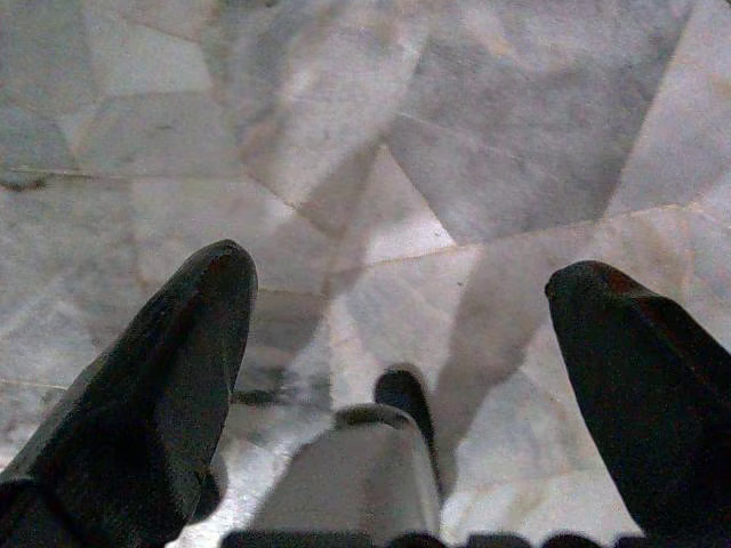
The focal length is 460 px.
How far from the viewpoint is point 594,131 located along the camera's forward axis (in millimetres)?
620

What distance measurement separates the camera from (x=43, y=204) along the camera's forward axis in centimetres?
68.2

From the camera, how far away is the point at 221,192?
0.661 metres

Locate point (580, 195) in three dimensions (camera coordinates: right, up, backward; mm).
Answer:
(289, 98, -618)

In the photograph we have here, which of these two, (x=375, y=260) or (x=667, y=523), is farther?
(x=375, y=260)

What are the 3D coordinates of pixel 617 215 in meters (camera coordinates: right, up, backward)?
(0.336, 0.071, -0.614)

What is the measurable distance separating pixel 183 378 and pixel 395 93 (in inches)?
25.11

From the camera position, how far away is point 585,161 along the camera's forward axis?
61.9cm

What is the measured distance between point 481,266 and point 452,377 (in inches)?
6.09

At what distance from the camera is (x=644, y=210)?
612 millimetres

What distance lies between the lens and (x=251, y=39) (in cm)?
66.9

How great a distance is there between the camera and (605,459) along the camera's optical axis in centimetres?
8.1

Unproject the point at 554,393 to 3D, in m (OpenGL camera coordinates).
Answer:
(0.251, -0.166, -0.610)

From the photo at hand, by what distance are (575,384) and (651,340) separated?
0.026 meters

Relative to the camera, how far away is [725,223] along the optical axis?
0.604 meters

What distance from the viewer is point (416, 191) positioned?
0.637 m

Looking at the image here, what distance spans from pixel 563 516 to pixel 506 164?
47.2 cm

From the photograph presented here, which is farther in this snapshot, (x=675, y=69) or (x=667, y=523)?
(x=675, y=69)

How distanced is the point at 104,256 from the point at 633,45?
2.606 feet

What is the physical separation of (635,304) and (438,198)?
0.571 meters

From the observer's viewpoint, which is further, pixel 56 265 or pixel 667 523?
pixel 56 265
